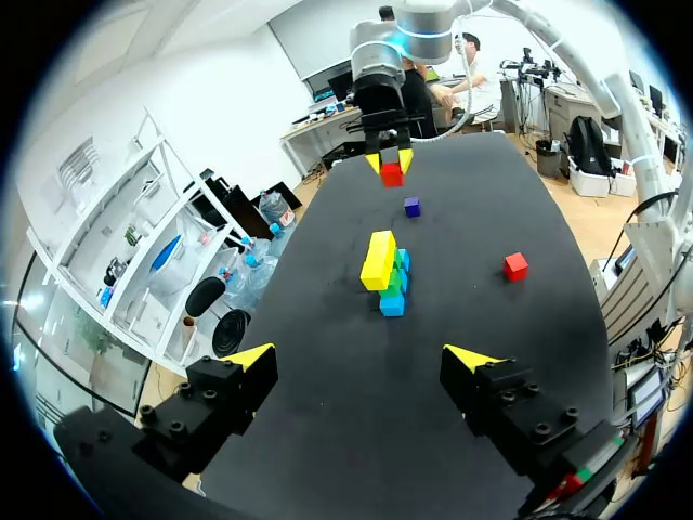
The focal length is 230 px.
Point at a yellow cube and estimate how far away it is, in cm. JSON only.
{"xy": [379, 262], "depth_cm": 31.4}
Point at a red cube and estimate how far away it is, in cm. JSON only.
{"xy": [515, 268], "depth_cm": 27.8}
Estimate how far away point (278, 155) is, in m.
2.554
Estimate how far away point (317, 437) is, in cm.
25.9
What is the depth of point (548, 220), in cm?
32.8
